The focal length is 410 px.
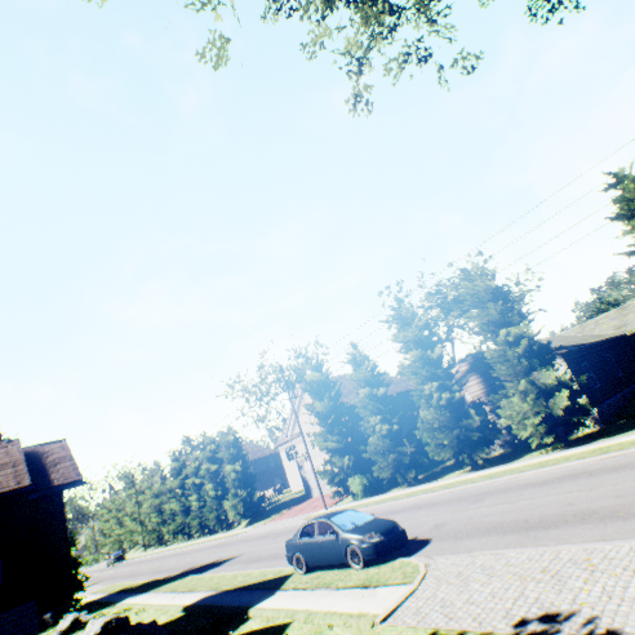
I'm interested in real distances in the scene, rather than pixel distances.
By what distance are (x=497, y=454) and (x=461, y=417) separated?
13.5 ft

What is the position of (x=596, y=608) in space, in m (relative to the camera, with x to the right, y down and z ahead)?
(4.27, 4.45, 6.74)

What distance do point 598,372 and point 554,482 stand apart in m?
15.3

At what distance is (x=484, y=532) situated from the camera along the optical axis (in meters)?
12.7

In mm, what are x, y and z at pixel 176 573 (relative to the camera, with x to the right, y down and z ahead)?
(-9713, 17459, 28898)

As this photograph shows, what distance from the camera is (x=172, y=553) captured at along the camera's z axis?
4748 centimetres

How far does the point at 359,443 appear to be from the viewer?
111ft

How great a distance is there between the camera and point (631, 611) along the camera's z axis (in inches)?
251

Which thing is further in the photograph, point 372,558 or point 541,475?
point 541,475

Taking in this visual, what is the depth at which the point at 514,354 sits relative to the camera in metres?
22.6

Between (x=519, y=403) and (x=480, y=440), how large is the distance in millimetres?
4624

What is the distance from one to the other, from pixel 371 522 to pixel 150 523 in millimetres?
66716

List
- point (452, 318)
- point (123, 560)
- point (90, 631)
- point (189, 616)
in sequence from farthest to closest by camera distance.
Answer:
point (123, 560) → point (452, 318) → point (90, 631) → point (189, 616)

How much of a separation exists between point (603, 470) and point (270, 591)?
1215 cm

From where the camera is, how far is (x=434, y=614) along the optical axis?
337 inches

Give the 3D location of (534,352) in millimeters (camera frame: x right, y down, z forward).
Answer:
(11798, 1887, 23057)

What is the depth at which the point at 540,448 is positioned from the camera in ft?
81.2

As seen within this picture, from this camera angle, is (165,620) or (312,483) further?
(312,483)

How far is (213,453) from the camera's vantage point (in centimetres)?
5181

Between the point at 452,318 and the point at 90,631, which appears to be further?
the point at 452,318

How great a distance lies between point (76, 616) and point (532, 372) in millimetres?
26698

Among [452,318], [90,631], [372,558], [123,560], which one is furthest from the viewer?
[123,560]

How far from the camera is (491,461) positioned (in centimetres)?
2496
